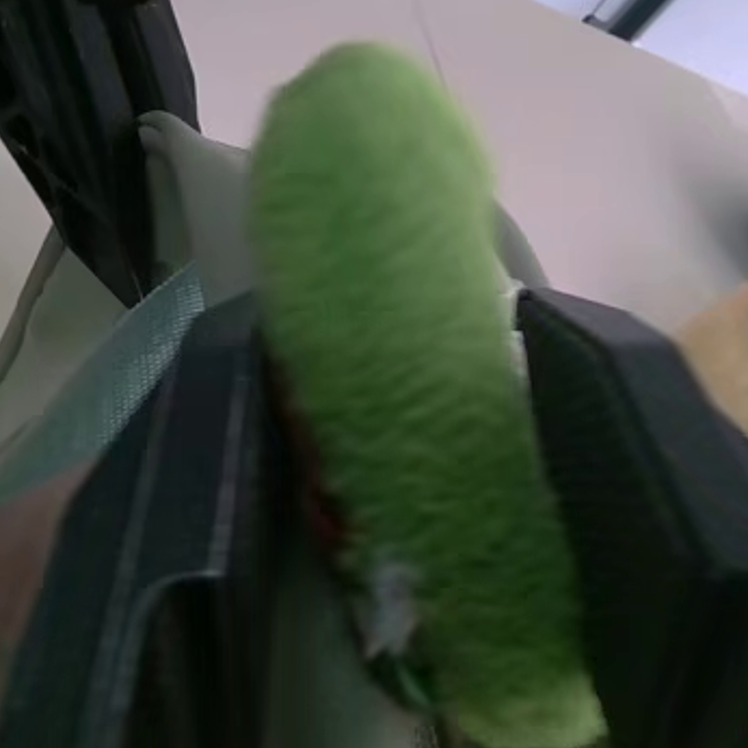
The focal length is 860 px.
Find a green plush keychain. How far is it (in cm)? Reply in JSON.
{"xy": [407, 409], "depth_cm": 7.5}
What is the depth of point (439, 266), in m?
0.077
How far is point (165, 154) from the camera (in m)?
0.134
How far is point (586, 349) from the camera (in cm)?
7.3
